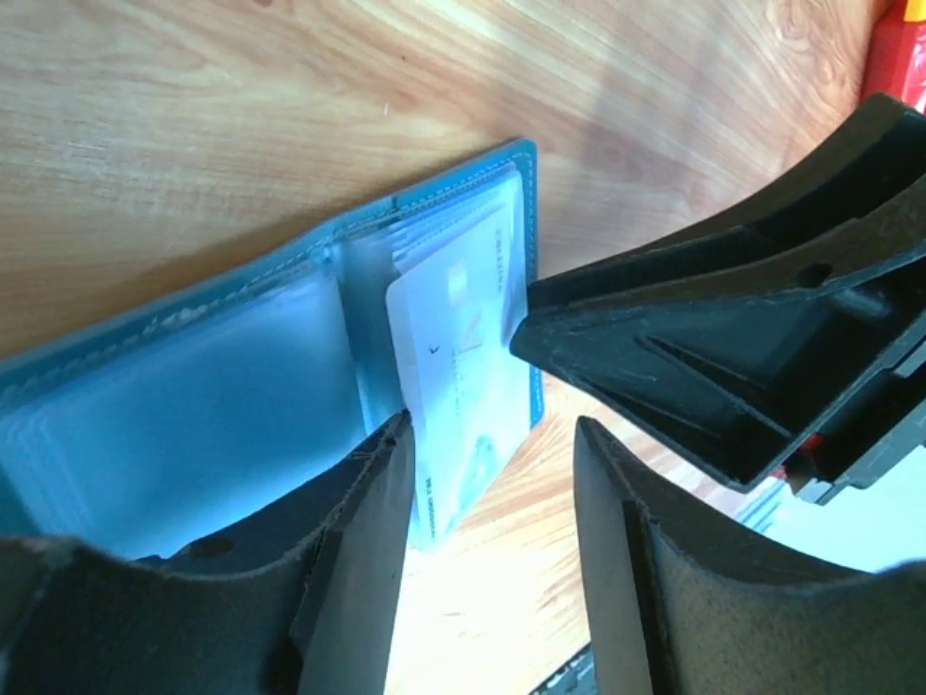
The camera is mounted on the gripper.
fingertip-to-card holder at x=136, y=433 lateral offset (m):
left: 0.064
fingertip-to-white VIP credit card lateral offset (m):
left: 0.010
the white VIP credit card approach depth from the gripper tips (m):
0.030
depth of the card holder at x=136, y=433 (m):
0.113
